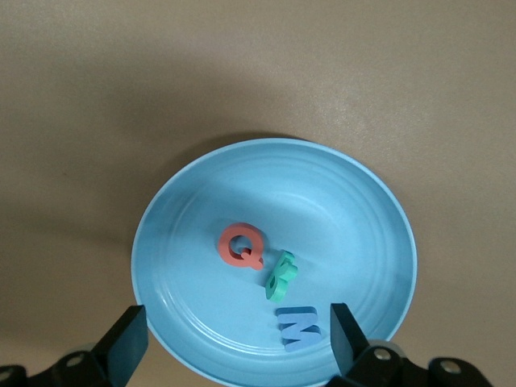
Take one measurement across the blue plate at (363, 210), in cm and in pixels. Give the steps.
Actual span: about 19.3 cm
Edge pixels: (131, 262), (417, 262)
Span in the image = 417 - 131 = 286 px
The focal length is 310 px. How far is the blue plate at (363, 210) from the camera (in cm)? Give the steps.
Distance from the camera = focal length * actual span / span in the image = 310 * 19.3 / 286 = 20.9 cm
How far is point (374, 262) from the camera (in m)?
0.229
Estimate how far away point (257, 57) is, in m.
0.200
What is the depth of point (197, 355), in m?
0.241
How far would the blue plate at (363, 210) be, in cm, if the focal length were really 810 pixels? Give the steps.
Distance from the camera = focal length * actual span / span in the image = 810 * 19.3 / 286 = 54.7 cm
